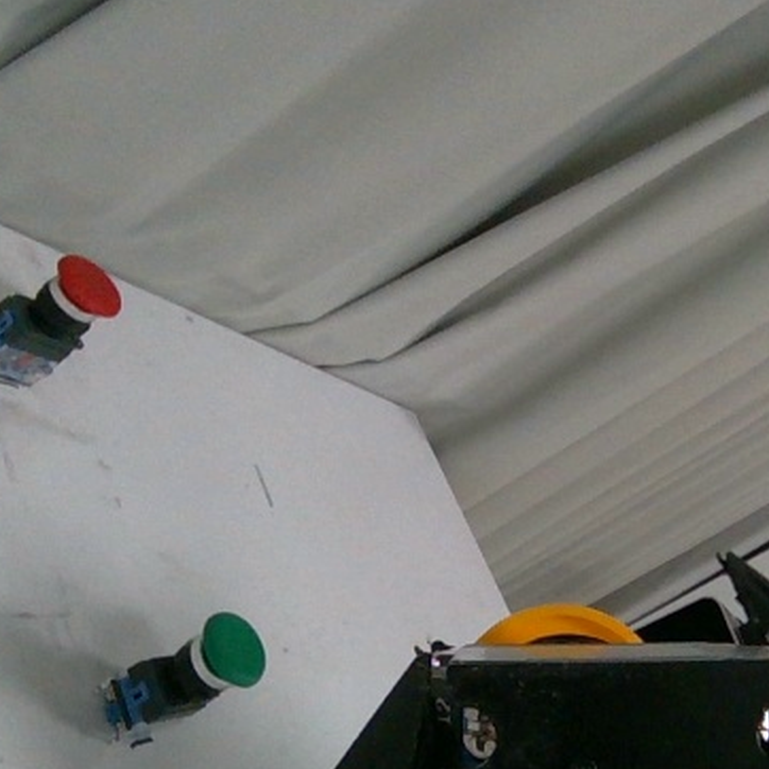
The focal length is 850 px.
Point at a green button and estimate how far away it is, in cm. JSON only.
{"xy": [236, 657], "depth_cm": 39.9}
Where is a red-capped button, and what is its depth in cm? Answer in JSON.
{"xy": [83, 281], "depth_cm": 44.8}
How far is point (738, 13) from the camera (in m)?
0.595
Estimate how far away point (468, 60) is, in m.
0.546
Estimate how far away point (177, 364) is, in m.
0.632
